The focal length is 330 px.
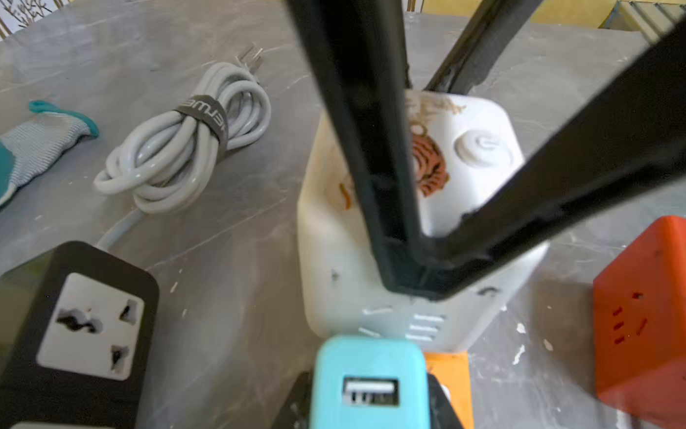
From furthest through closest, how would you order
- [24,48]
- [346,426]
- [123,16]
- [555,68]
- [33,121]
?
[123,16] → [24,48] → [555,68] → [33,121] → [346,426]

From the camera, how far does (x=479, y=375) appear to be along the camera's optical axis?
0.500 feet

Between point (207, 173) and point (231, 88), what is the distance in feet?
0.22

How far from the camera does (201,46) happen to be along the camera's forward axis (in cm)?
35.7

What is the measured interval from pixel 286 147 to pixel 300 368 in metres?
0.15

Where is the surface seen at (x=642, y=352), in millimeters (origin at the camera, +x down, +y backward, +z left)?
(50, -122, -116)

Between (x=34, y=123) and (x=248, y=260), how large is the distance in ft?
0.73

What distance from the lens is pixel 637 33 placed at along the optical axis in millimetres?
355

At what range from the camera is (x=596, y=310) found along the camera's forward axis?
0.16m

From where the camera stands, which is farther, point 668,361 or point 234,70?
point 234,70

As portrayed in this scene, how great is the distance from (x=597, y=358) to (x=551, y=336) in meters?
0.02

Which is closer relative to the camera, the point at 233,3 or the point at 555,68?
the point at 555,68

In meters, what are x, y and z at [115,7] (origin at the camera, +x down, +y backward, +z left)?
(-0.249, -0.431, 0.290)

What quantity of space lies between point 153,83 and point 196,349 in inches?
10.07

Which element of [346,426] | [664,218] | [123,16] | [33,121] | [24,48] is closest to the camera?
[346,426]

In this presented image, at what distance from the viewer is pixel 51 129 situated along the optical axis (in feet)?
0.85

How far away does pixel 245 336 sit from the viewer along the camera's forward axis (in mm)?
169

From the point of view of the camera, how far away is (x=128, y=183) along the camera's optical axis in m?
0.17

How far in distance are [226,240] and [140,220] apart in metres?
0.06

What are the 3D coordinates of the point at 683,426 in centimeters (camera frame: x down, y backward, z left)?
(8.2, -12.9, -14.0)

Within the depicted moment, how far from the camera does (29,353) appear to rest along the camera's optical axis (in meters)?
0.12

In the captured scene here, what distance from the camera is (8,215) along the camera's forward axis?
0.23 meters

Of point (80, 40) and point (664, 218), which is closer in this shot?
point (664, 218)
